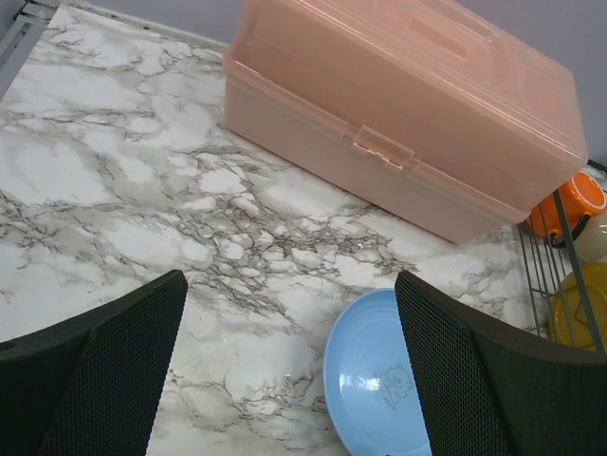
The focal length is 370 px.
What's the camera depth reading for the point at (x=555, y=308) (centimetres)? 51.6 cm.
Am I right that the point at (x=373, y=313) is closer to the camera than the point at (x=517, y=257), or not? Yes.
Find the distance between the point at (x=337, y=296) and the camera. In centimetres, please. 45.7 cm.
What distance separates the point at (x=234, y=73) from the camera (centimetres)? 42.2 cm.
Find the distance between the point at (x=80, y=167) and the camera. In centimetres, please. 42.5 cm.
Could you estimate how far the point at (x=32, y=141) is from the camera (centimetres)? 42.1 cm.
